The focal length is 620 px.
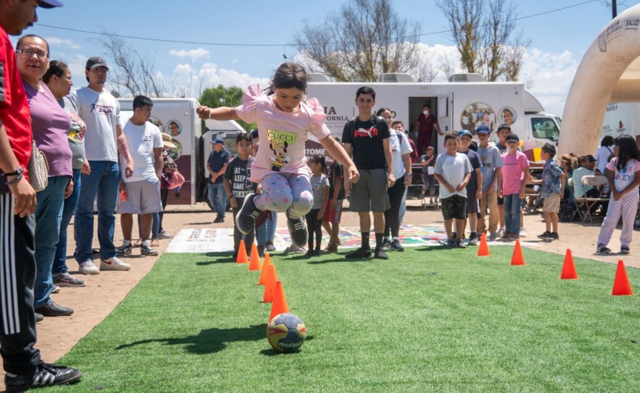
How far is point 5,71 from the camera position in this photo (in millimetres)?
3076

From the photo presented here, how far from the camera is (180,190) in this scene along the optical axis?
19984 mm

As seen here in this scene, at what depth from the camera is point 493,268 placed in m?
7.48

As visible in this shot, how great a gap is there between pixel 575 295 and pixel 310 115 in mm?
2923

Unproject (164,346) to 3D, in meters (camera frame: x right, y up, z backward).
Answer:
(-1.03, -0.99, -4.10)

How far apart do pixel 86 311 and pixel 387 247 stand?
5.38 meters

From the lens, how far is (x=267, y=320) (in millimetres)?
4969

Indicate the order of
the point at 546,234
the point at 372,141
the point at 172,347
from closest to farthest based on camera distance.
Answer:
the point at 172,347 < the point at 372,141 < the point at 546,234

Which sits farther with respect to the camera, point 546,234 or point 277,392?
point 546,234

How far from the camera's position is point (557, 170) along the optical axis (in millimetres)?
11461

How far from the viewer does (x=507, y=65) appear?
114 ft

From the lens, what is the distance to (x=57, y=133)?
201 inches

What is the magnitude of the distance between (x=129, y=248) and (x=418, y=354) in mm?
6756

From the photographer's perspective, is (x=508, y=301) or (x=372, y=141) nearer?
(x=508, y=301)

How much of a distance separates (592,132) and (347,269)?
11110 millimetres

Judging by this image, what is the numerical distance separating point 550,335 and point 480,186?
6.39m

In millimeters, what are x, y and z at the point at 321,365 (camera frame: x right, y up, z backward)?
(9, -987, -3623)

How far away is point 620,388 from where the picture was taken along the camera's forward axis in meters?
3.18

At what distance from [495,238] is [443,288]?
579 centimetres

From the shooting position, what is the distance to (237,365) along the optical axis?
12.0ft

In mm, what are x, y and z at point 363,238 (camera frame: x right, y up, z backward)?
(620, -598, -8844)

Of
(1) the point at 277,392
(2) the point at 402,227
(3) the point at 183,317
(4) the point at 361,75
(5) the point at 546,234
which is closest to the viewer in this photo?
(1) the point at 277,392

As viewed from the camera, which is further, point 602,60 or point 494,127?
point 494,127
